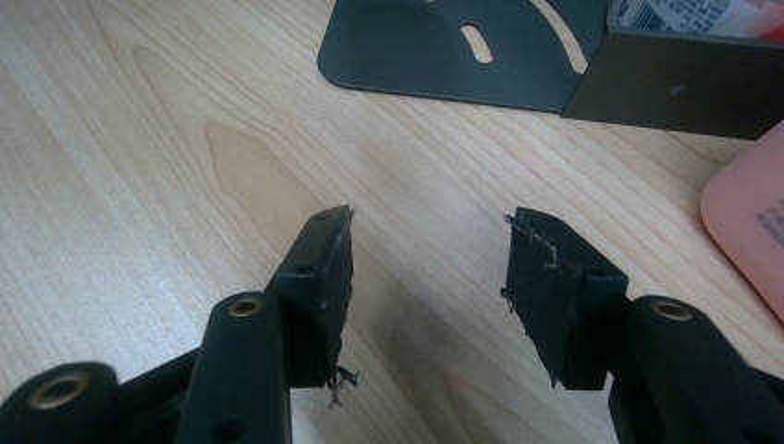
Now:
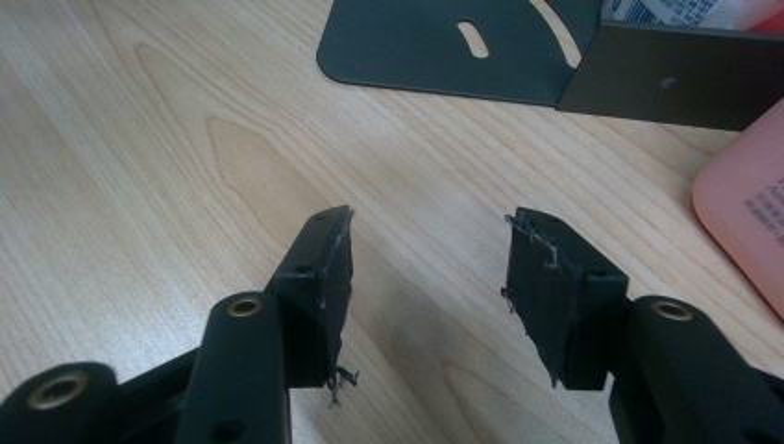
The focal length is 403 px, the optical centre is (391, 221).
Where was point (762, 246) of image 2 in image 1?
[773, 261]
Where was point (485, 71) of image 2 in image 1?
[489, 76]
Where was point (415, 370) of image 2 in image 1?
[417, 385]
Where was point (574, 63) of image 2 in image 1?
[580, 69]
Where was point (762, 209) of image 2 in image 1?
[774, 223]
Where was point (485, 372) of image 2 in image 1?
[488, 387]
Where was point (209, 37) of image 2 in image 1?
[208, 40]
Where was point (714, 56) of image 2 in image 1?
[724, 64]
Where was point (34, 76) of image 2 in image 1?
[29, 79]
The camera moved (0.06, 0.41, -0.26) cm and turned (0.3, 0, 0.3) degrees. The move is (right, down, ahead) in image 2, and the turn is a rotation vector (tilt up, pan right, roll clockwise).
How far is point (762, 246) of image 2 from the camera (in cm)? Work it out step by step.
Match in image 1: (773, 261)
Lens distortion: small
Without the rotation = (773, 261) rotated by (-0.3, 0, -0.3) degrees = (773, 261)
Disparity in y = 261 - 246 = 15 px
Pixels from centre = 261 - 221 = 40 px
Depth = (focal length * move down - pixels from centre * move ahead) / disparity = (403 * 0.41 - 40 * (-0.26)) / 15 = (165.23 - (-10.4)) / 15 = 175.63 / 15 = 11.7 cm
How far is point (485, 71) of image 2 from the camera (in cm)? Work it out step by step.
Match in image 1: (489, 76)
Lens distortion: small
Without the rotation = (489, 76) rotated by (-0.3, 0, -0.3) degrees = (488, 78)
Disparity in y = 78 - 71 = 7 px, too small to triangulate
Estimated depth: about 16.9 cm
